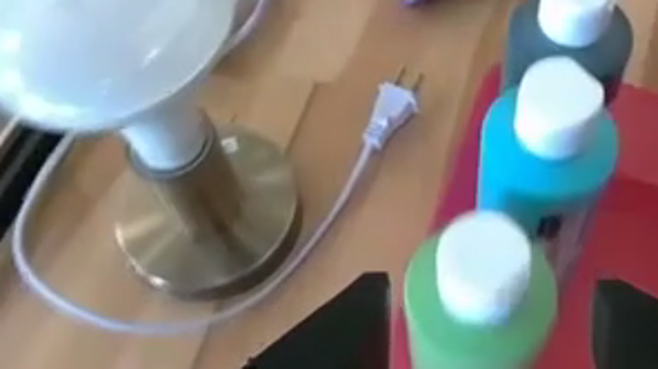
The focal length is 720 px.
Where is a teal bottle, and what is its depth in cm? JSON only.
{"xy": [550, 154], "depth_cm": 23.4}
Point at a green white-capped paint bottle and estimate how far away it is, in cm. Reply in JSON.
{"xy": [479, 318], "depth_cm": 21.3}
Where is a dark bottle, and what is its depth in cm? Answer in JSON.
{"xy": [579, 25], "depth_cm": 25.9}
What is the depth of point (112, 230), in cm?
39.5
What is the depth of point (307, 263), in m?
0.383
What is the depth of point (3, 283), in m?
0.380
